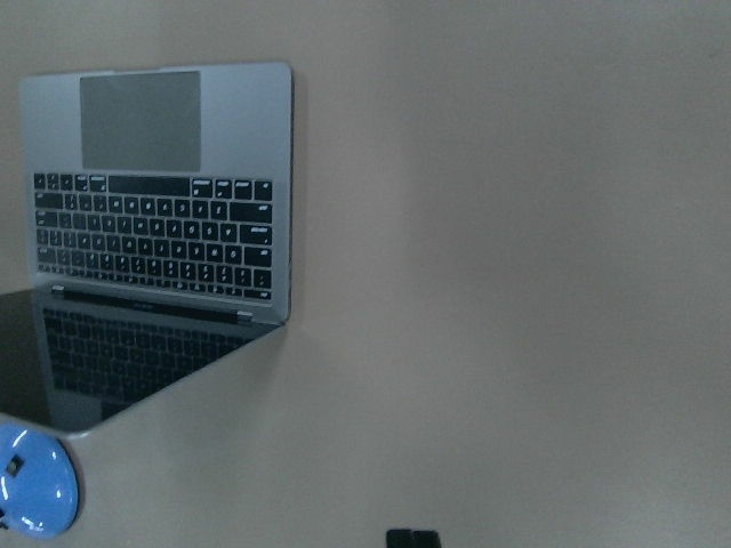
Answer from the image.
how far is point (22, 202) from point (280, 525) in real life 41.8 cm
If I'm looking through this camera, how far away is point (266, 525)? 48.6 cm
Depth to point (280, 525), please. 48.0 cm
